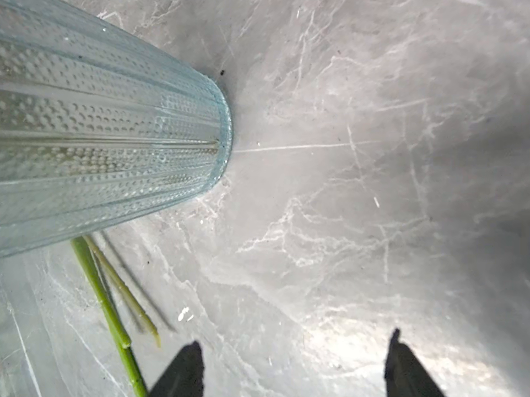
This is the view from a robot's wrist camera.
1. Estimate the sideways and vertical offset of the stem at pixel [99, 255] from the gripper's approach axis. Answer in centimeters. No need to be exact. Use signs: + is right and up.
-14, -10
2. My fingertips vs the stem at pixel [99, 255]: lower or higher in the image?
lower
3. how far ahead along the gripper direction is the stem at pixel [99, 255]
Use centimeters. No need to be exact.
15
